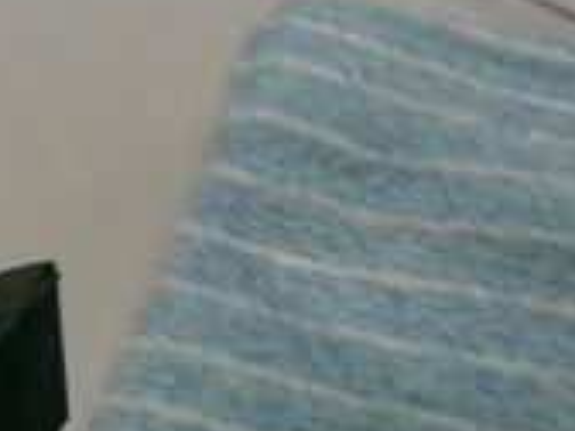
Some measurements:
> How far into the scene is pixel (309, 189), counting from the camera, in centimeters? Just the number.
15.8
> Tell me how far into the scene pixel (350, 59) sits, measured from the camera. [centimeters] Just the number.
17.2
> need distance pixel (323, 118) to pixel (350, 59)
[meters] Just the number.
0.017
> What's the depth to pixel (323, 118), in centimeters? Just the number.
16.6
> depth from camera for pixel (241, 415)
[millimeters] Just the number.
133
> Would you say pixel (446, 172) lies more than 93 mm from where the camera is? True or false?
True
